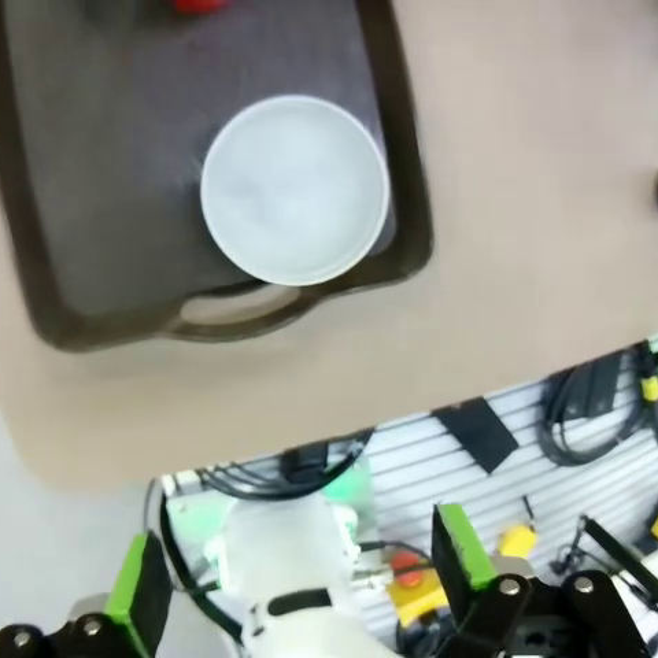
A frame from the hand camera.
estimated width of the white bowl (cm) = 12
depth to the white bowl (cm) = 32
